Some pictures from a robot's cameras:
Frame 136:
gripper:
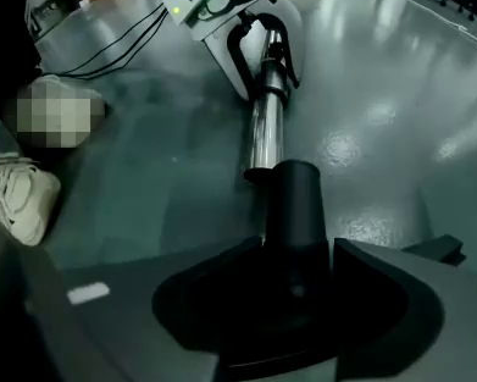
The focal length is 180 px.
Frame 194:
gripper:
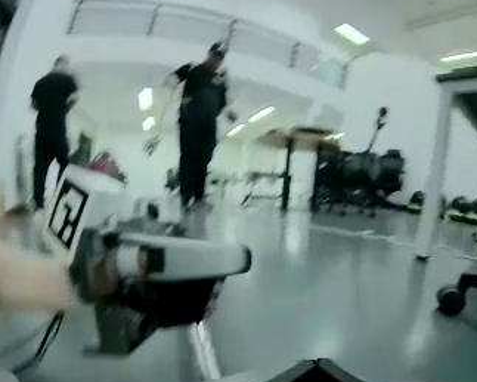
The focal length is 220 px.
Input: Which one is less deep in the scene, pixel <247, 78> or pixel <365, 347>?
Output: Pixel <365, 347>
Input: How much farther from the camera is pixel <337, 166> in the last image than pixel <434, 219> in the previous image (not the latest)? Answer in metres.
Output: 1.925 m
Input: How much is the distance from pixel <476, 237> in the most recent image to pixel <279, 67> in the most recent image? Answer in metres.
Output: 4.508 m
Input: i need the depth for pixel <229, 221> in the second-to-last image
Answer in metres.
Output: 0.165 m
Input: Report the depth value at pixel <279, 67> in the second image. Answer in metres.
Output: 4.447 m
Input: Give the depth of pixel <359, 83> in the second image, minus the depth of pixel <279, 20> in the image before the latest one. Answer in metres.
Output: 4.241 m
